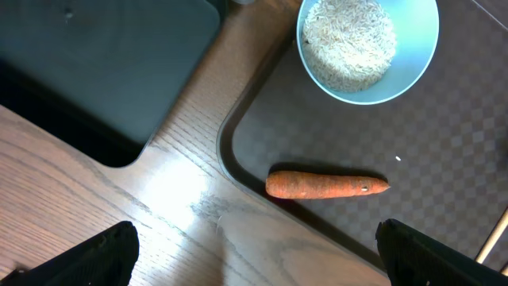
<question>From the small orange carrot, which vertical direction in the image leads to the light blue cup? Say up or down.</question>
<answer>Up.</answer>
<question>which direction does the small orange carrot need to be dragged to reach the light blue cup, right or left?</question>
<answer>Right.</answer>
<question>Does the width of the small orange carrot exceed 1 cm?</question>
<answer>Yes.</answer>
